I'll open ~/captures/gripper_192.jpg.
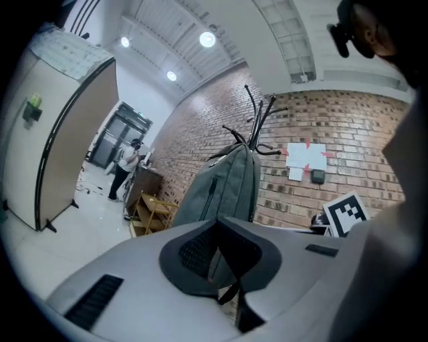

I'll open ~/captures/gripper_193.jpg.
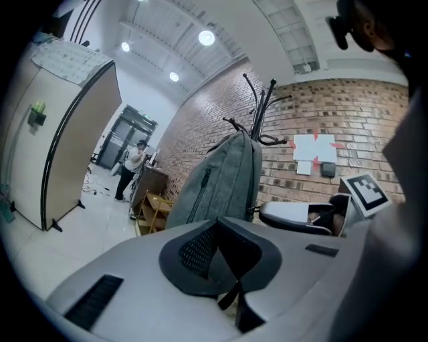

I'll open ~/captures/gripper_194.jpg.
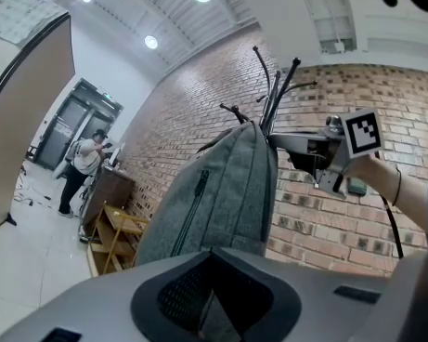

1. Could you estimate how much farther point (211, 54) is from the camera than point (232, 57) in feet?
About 2.1ft.
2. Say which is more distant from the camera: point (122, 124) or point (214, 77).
Point (122, 124).
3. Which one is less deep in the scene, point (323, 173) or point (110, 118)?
Point (323, 173).
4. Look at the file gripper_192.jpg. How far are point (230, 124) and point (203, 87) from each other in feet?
About 9.7ft.
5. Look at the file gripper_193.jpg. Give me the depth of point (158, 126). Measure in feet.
About 12.3ft.
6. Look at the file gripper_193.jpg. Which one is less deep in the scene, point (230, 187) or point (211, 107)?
Point (230, 187).
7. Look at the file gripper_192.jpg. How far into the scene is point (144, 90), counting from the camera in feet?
About 9.8ft.
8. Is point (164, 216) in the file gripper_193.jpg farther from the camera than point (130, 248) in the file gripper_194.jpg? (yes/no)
Yes.
